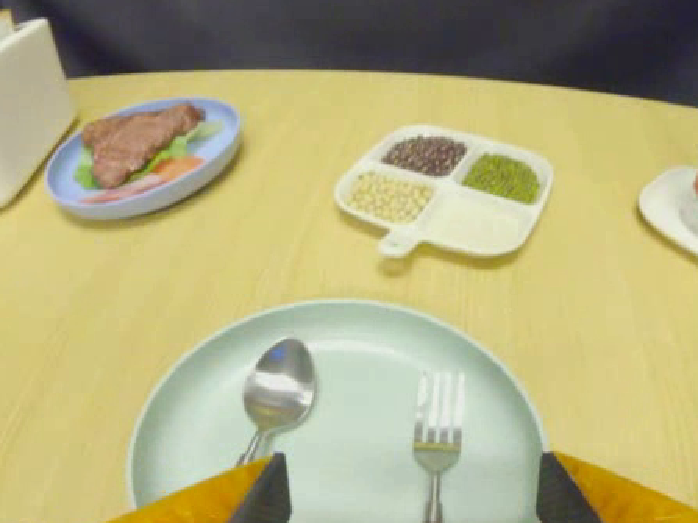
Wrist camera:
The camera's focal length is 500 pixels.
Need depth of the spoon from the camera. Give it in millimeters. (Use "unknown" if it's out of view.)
around 263 mm
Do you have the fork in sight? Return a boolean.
true
